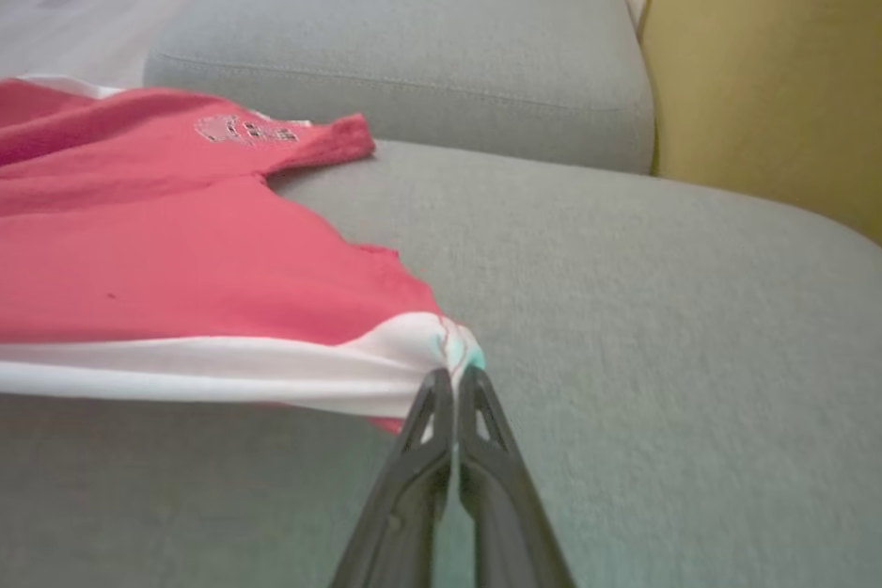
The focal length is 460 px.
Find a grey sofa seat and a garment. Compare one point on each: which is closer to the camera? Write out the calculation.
Grey sofa seat: pixel (481, 57), depth ≈ 45.4 cm
Garment: pixel (85, 258), depth ≈ 18.7 cm
Depths: 18.7 < 45.4
Closer: garment
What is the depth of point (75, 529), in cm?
15.0
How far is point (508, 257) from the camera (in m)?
0.25
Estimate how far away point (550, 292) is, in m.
0.23
